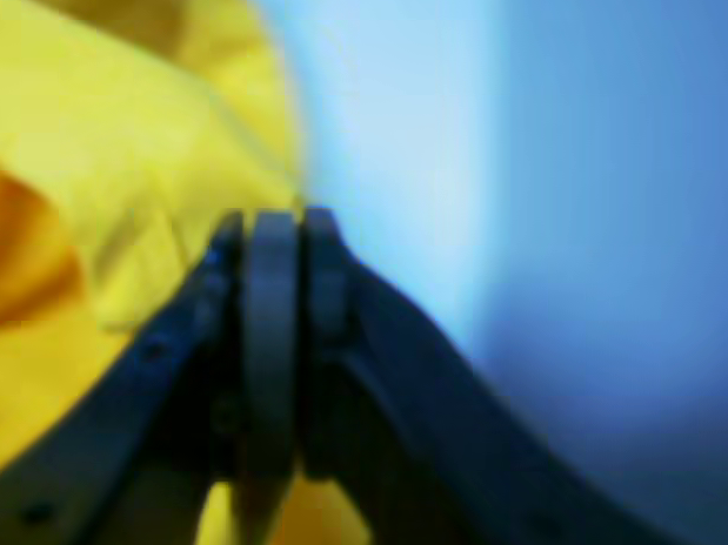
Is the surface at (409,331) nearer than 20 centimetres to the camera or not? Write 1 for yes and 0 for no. 1
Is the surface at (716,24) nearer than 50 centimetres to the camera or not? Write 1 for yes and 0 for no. 1
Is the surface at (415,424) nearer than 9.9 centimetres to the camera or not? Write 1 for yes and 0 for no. 1
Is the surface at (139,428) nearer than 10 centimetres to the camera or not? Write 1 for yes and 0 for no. 1
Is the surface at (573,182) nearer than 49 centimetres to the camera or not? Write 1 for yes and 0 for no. 1
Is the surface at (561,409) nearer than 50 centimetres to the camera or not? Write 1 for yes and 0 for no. 1
